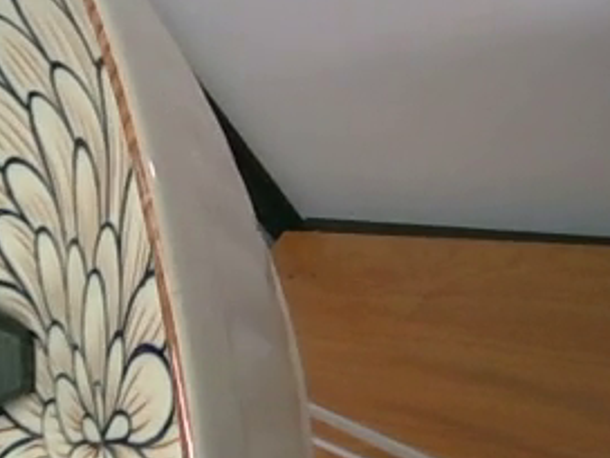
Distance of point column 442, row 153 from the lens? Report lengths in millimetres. About 656mm
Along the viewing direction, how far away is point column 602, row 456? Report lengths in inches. About 18.0in
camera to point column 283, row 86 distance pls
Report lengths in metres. About 0.733m
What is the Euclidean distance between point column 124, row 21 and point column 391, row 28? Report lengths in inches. About 20.2in
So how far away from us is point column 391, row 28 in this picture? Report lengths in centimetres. About 58.9cm
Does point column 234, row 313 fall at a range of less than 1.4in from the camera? Nope
